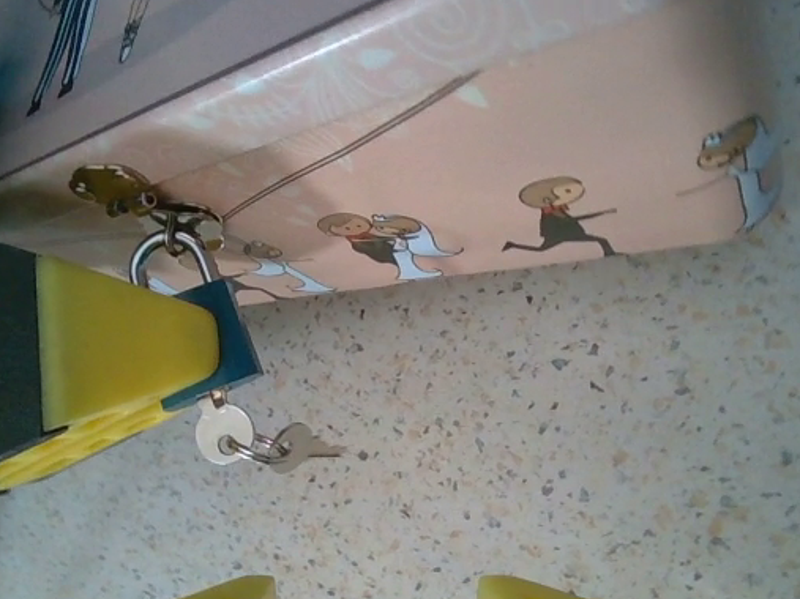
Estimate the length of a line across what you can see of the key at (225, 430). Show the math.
True span ≈ 1.5 cm
Endpoints: (225, 401), (225, 464)
Span in pixels = 464 − 401 = 63 px
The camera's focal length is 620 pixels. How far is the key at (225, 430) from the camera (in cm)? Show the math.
Distance from the camera = focal length × true span ÷ span in pixels = 620 × 1.5 ÷ 63 = 14.8 cm
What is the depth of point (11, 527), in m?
0.34
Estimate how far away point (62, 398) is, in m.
0.12
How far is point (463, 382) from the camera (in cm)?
18.7
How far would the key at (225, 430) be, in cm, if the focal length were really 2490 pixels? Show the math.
Distance from the camera = focal length × true span ÷ span in pixels = 2490 × 1.5 ÷ 63 = 59.3 cm
